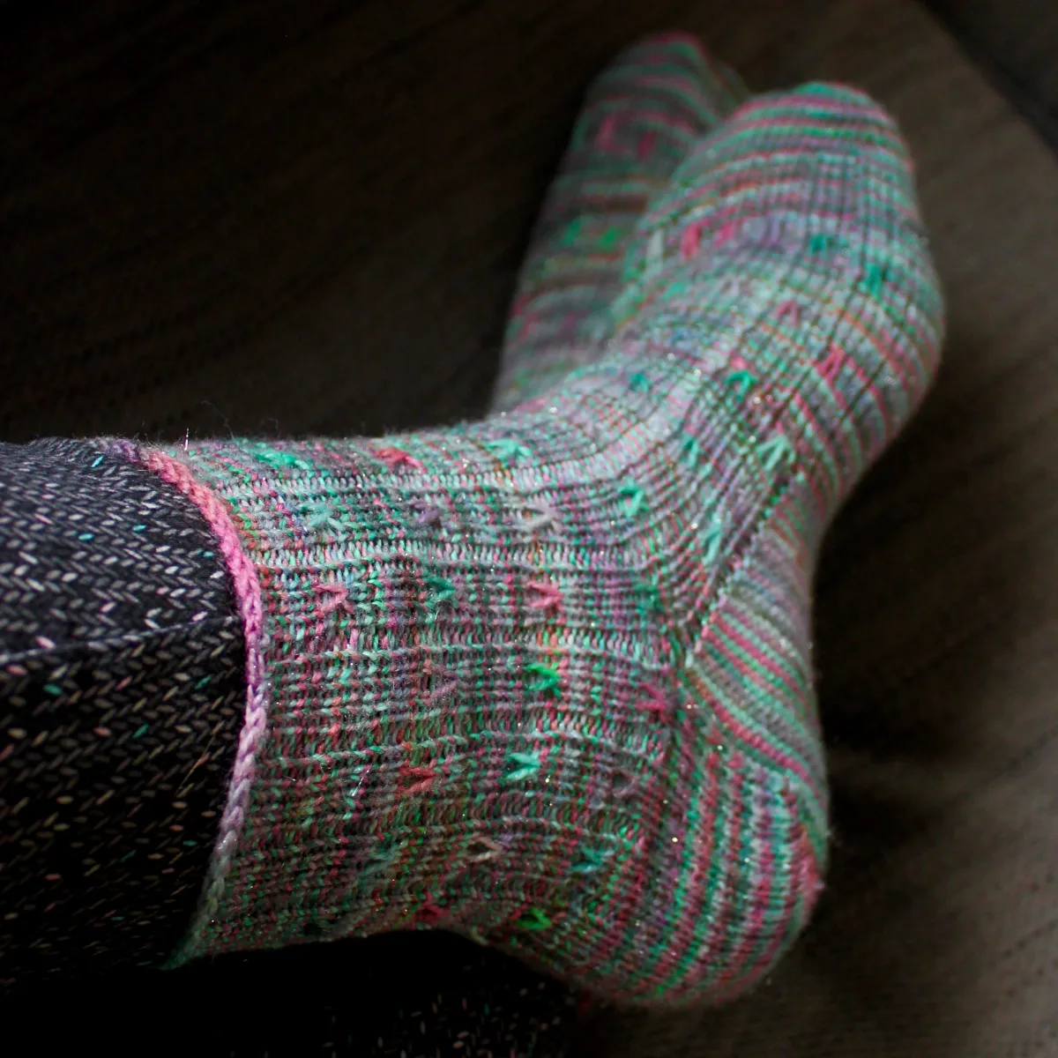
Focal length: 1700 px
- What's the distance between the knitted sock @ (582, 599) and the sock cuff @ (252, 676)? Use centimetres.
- 9.1 cm
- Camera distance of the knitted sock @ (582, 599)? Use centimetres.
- It's 38.5 cm away.
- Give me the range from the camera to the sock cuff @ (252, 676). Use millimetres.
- It's about 322 mm away.
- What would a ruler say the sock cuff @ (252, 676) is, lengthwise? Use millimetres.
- Approximately 93 mm.
